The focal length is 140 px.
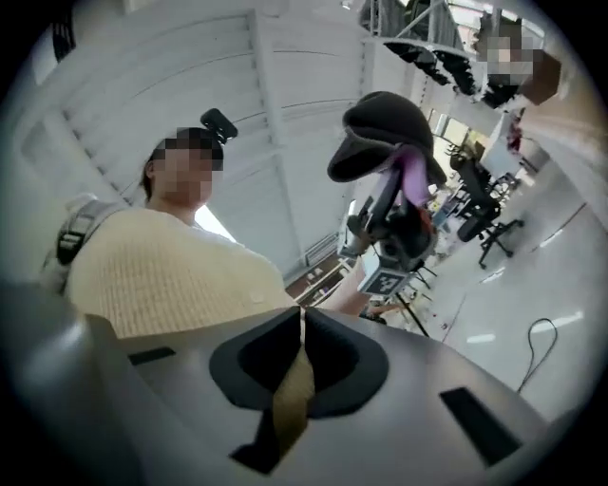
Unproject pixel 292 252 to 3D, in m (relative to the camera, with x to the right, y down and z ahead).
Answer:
(-0.352, 0.456, 4.219)

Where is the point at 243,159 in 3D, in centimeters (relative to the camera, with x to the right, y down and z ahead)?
(-81.2, -104.6, 172.3)

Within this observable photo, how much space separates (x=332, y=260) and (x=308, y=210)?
2201 millimetres

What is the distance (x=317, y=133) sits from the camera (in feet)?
6.763

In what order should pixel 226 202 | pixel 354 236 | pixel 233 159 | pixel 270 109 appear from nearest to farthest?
pixel 354 236, pixel 270 109, pixel 233 159, pixel 226 202

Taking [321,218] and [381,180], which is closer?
[381,180]

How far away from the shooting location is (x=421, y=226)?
0.171 m

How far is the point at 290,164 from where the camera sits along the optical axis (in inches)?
86.67

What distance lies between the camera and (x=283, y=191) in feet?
8.422

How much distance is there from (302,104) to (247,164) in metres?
1.151

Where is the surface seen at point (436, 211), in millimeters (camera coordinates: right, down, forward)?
(2446, -486, 2089)

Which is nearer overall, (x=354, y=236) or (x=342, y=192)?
(x=354, y=236)

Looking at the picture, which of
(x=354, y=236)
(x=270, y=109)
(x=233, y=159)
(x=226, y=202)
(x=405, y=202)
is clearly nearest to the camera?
(x=405, y=202)

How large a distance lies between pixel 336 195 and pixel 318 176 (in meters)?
0.985

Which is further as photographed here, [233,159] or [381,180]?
[233,159]

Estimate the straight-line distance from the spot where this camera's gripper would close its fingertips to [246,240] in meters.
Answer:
2.938

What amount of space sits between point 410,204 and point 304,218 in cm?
326.8

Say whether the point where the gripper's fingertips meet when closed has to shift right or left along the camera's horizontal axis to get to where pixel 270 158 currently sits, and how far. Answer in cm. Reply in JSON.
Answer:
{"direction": "left", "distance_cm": 50.7}

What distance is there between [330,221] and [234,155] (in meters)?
3.228

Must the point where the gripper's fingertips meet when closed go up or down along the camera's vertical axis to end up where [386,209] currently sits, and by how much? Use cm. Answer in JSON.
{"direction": "up", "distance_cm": 9.2}

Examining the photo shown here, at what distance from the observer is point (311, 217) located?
3.549m

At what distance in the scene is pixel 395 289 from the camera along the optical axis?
22.8cm

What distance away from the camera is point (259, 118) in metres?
1.459

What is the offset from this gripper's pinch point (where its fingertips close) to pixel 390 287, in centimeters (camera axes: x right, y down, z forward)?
(15.7, 3.3, 11.4)

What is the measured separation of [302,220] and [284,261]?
1.509m

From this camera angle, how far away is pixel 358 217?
0.235 metres

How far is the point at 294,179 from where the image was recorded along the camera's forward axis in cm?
246.2
